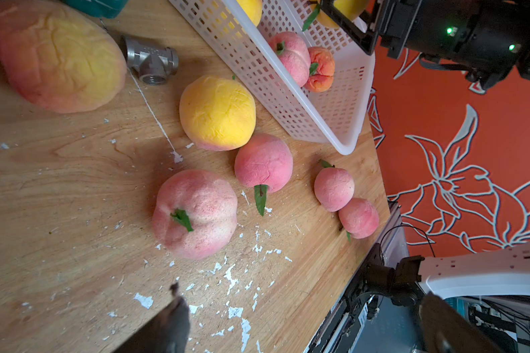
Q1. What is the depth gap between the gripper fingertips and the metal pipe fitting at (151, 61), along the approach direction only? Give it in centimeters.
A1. 15.3 cm.

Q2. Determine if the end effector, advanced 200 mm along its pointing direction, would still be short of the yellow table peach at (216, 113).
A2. No.

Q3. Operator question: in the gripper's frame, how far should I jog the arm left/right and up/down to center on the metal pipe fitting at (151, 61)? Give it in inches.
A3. Left by 5.0 in, then up by 3.4 in.

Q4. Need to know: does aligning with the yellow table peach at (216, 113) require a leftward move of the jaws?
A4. Yes.

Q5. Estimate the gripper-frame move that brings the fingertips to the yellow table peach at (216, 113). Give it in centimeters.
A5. Left by 7.4 cm, then up by 4.7 cm, then forward by 14.7 cm.

